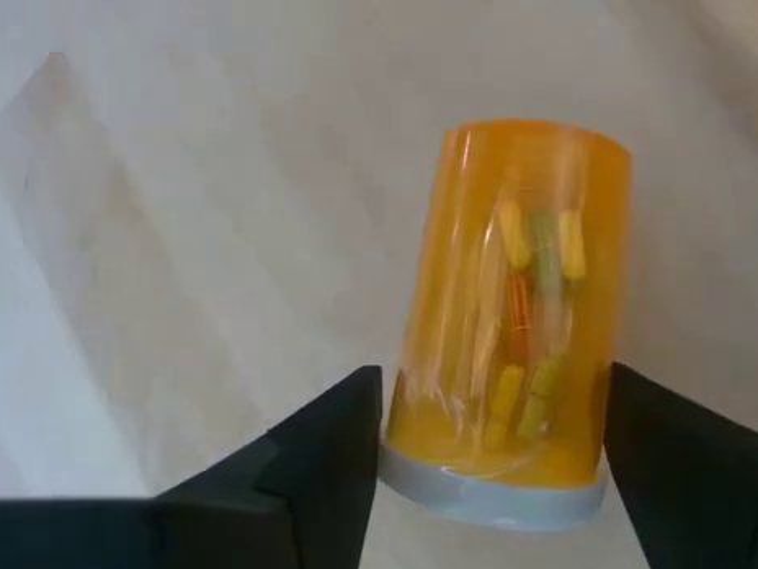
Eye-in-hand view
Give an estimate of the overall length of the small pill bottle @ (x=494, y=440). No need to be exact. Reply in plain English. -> At full length, the small pill bottle @ (x=494, y=440) measures close to 3 inches.
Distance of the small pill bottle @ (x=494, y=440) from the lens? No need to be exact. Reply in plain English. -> The range from the camera to the small pill bottle @ (x=494, y=440) is 3 inches.
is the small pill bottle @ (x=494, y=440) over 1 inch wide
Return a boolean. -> True
